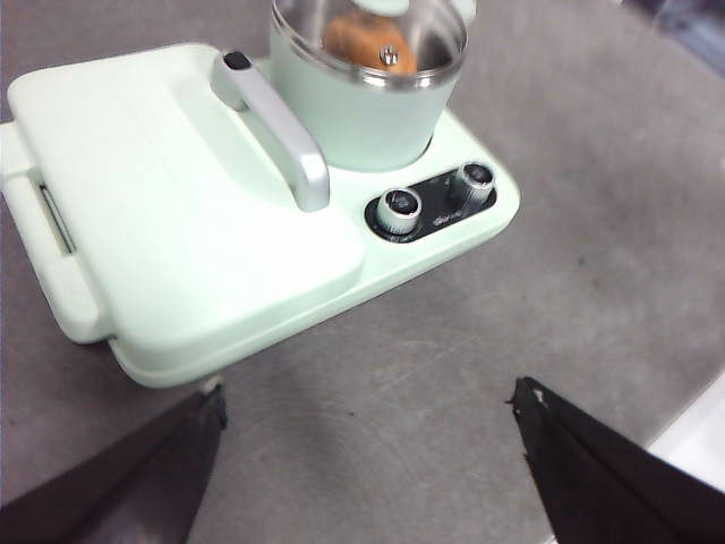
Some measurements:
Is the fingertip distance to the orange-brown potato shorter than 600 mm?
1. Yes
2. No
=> 1. Yes
